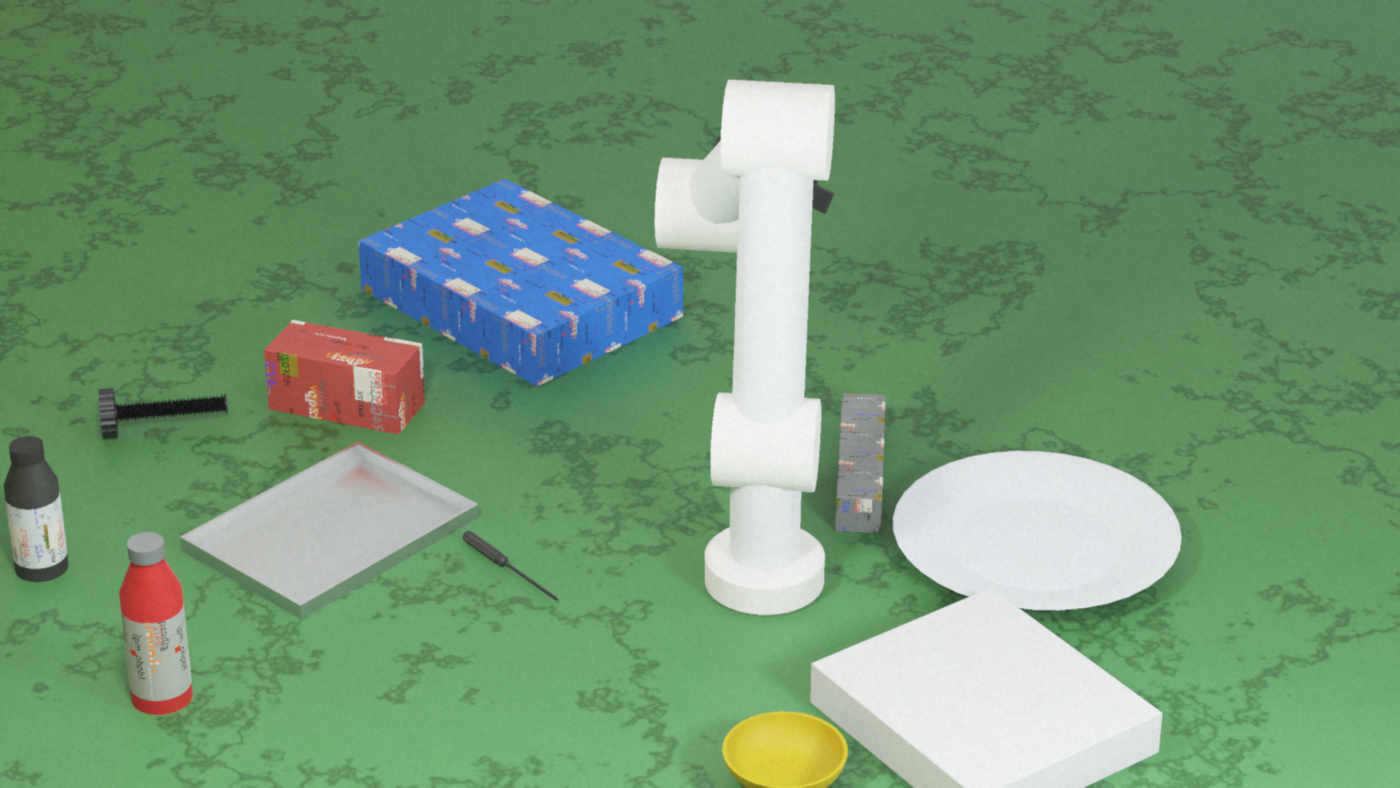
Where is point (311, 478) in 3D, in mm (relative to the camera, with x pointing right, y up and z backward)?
(-366, -80, -2936)

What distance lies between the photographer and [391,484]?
2.931 meters

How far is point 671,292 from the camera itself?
3.183 m

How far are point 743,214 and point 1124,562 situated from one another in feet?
1.614

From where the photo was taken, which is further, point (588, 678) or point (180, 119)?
point (180, 119)

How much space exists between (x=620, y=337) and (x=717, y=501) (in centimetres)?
30.3

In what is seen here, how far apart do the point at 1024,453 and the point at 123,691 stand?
0.871 meters

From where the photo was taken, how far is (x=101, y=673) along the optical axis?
2679mm

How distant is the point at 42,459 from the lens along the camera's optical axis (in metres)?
2.752

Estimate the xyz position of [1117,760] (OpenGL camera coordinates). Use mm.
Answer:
(343, -301, -2556)

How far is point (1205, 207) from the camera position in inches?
134.68

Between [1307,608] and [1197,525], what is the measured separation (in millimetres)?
155

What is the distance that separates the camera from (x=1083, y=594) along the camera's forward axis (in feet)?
9.069

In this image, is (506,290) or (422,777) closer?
(422,777)

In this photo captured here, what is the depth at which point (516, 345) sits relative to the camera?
3.090 metres

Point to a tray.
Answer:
(329, 529)

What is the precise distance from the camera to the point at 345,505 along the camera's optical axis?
2.900 metres

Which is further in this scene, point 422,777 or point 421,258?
point 421,258

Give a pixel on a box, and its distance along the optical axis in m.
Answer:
(345, 376), 2.999 m
